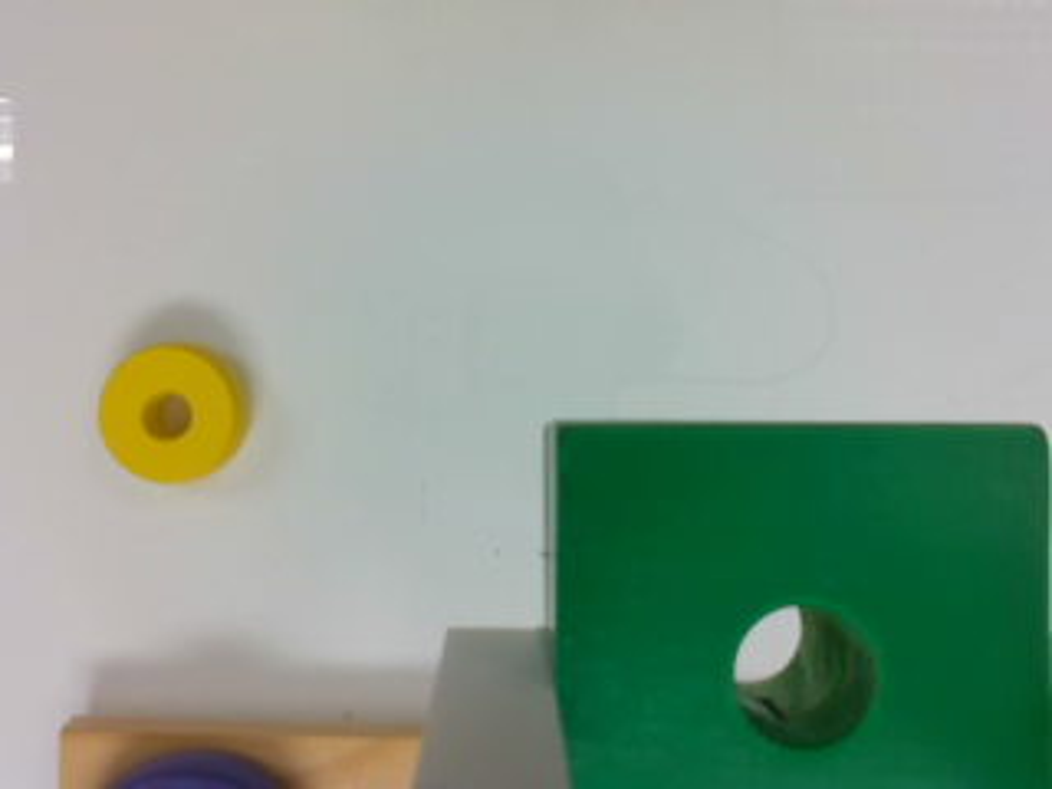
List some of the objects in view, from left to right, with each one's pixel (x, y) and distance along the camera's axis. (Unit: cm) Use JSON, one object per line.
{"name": "wooden board", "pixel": [96, 751], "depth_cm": 33.0}
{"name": "yellow round ring", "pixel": [133, 425], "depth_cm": 33.6}

